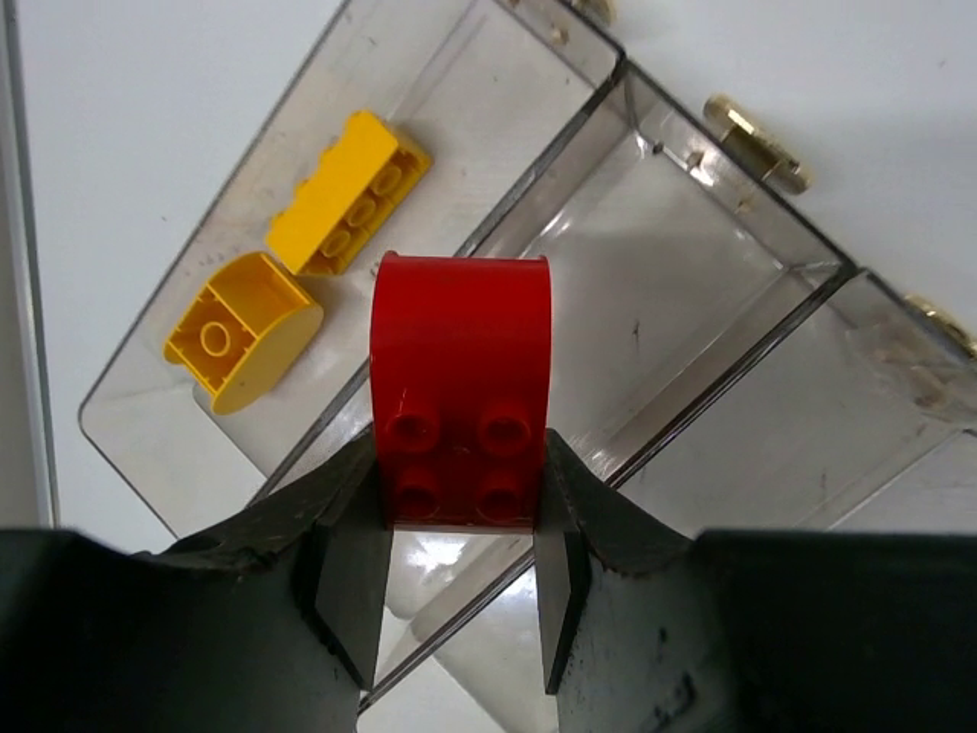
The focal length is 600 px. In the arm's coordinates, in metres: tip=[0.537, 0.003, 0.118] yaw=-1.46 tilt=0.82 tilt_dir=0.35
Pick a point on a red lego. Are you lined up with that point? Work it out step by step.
Red lego: pixel (461, 351)
Going straight down, the gripper lands at: (464, 439)
Error right in the image ≈ 0.010 m
Error up in the image ≈ 0.024 m
Image right, in the arm's axes = (cos(yaw), sin(yaw)) = (cos(-1.46), sin(-1.46)) = (0.111, -0.994)
Image up, in the arm's axes = (-sin(yaw), cos(yaw)) = (0.994, 0.111)
Move = error right · image right + error up · image up = 0.010 · (0.111, -0.994) + 0.024 · (0.994, 0.111) = (0.025, -0.007) m
Target = tip + move = (0.537, 0.003) + (0.025, -0.007) = (0.562, -0.004) m
Distance to move = √(0.025² + (-0.007)²) = 0.026 m
Lined up (within 0.02 m)? 0.026 ≥ 0.02, so no
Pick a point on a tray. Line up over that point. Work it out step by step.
Tray: pixel (611, 95)
Going straight down, the gripper lands at: (464, 439)
Error right in the image ≈ 0.032 m
Error up in the image ≈ 0.091 m
Image right, in the arm's axes = (cos(yaw), sin(yaw)) = (cos(-1.46), sin(-1.46)) = (0.111, -0.994)
Image up, in the arm's axes = (-sin(yaw), cos(yaw)) = (0.994, 0.111)
Move = error right · image right + error up · image up = 0.032 · (0.111, -0.994) + 0.091 · (0.994, 0.111) = (0.094, -0.022) m
Target = tip + move = (0.537, 0.003) + (0.094, -0.022) = (0.631, -0.019) m
Distance to move = √(0.094² + (-0.022)²) = 0.097 m
Lined up before moving (within 0.02 m)? 0.097 ≥ 0.02, so no
